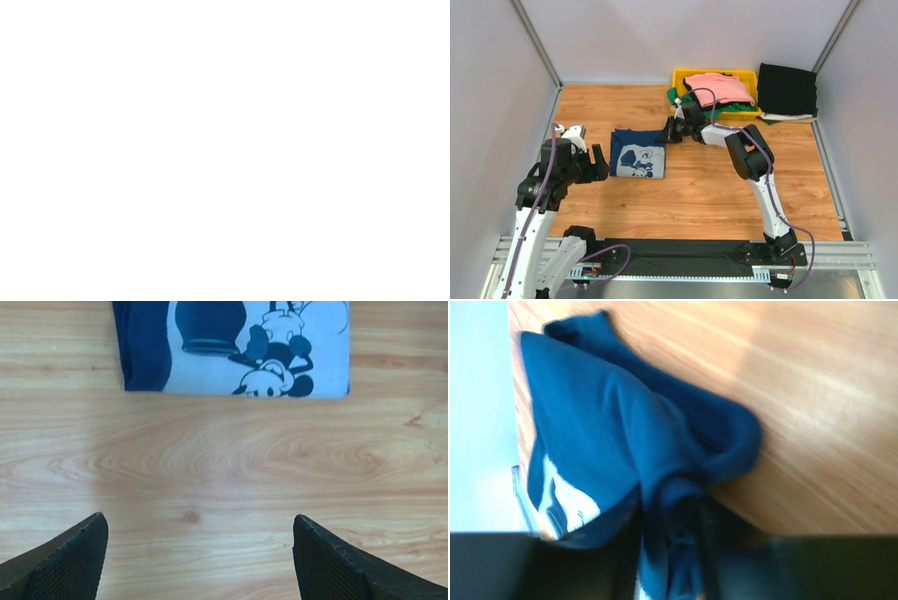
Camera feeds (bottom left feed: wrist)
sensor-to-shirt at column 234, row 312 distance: 0.317 m
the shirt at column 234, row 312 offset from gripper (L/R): right 0.027 m
